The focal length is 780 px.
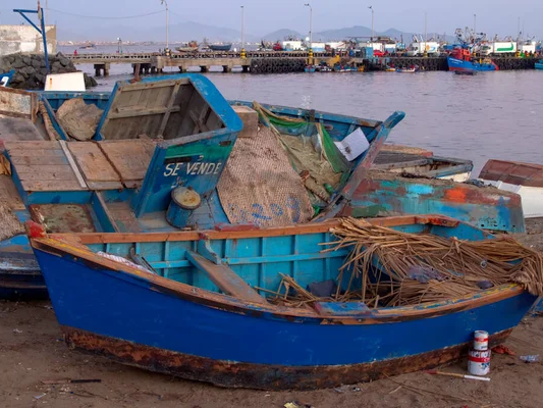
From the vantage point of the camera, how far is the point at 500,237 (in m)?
7.33

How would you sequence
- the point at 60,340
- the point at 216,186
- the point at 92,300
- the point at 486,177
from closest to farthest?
1. the point at 92,300
2. the point at 60,340
3. the point at 216,186
4. the point at 486,177

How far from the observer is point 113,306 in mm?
5628

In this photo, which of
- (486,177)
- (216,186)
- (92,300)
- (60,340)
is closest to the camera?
(92,300)

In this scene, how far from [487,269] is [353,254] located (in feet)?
3.95

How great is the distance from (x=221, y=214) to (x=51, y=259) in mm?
3334

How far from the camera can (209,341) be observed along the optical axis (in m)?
5.70

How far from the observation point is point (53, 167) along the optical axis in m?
8.29

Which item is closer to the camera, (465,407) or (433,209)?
(465,407)

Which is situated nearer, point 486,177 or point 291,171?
point 291,171

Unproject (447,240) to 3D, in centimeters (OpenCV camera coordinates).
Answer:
(166, 34, 741)

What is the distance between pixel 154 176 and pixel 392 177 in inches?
141

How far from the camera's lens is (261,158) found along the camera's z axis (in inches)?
368

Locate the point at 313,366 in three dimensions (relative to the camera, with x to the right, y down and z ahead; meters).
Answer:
(0.32, 1.24, 5.97)

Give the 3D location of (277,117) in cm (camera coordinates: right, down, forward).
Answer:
(8, -111, 1014)

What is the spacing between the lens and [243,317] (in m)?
5.60

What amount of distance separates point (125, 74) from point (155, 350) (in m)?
60.7

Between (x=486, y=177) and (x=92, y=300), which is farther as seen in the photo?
(x=486, y=177)

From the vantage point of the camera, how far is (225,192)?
8.81 metres

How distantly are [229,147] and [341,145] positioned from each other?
2.20 m

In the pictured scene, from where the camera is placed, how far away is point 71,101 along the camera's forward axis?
10.4 metres

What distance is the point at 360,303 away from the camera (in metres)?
5.99

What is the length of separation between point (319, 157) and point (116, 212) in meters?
2.89
